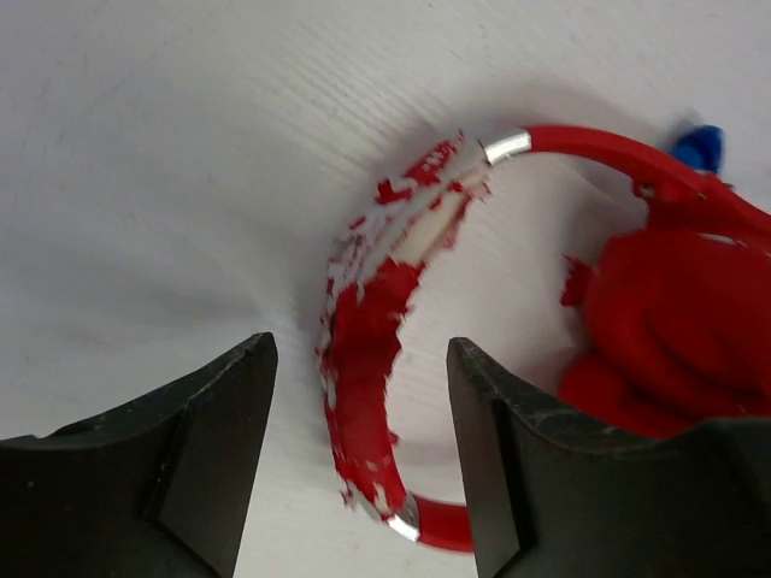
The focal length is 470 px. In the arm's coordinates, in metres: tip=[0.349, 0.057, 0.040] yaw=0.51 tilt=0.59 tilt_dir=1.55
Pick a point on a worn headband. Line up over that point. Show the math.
Worn headband: pixel (368, 343)
Where the gripper would land: (359, 346)
Offset right in the image ≈ 0.001 m
Offset up in the image ≈ 0.004 m
Image right, in the arm's axes = (cos(yaw), sin(yaw)) = (cos(0.51), sin(0.51)) = (0.873, 0.488)
Image up, in the arm's axes = (-sin(yaw), cos(yaw)) = (-0.488, 0.873)
Move = offset right × image right + offset up × image up = 0.001 × (0.873, 0.488) + 0.004 × (-0.488, 0.873) = (-0.001, 0.004) m
Target = tip + move = (0.349, 0.057) + (-0.001, 0.004) = (0.348, 0.061) m
Distance to move = √((-0.001)² + 0.004²) = 0.004 m
Already lined up (within 0.02 m)? 0.004 < 0.02, so yes
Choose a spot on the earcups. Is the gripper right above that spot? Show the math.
Earcups: pixel (669, 331)
Where the gripper would land: (359, 346)
Offset right in the image ≈ 0.113 m
Offset up in the image ≈ -0.005 m (measured parallel to the ground, though from here the point appears above the landing spot)
Image right, in the arm's axes = (cos(yaw), sin(yaw)) = (cos(0.51), sin(0.51)) = (0.873, 0.488)
Image up, in the arm's axes = (-sin(yaw), cos(yaw)) = (-0.488, 0.873)
Move = offset right × image right + offset up × image up = 0.113 × (0.873, 0.488) + (-0.005) × (-0.488, 0.873) = (0.101, 0.051) m
Target = tip + move = (0.349, 0.057) + (0.101, 0.051) = (0.450, 0.108) m
Distance to move = √(0.101² + 0.051²) = 0.113 m
Lined up (within 0.02 m)? 0.113 ≥ 0.02, so no
